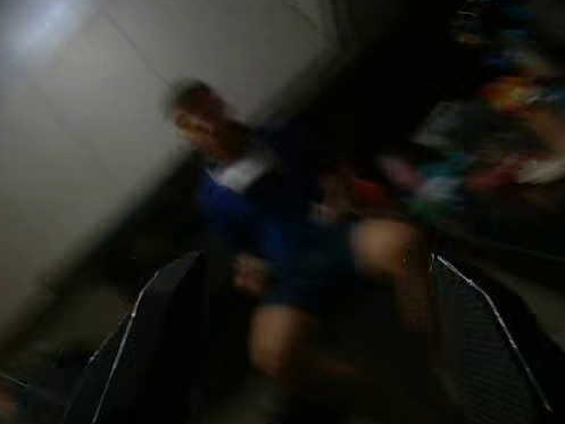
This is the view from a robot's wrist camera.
Input: distance from camera to the surface at x=472, y=350? (Unit: centimetres)
Output: 8.8 cm
Input: Which one is closer up, the surface at x=189, y=131 or the surface at x=468, y=395?
Output: the surface at x=468, y=395
Input: Could you work out the distance between the surface at x=123, y=370 and the surface at x=472, y=350? (Unit: centimetres)
Output: 6.3 cm
Input: Tell me how far into the scene the surface at x=165, y=282 sits, measured from the camera. (Unit: centimetres)
Output: 9.0 cm
Input: Please tell me whether the surface at x=491, y=375 or the surface at x=333, y=252 is farther from the camera.
Output: the surface at x=333, y=252
Input: Give the depth of the surface at x=123, y=370 relative to the camera. (Unit: centimetres)
Output: 7.2 cm
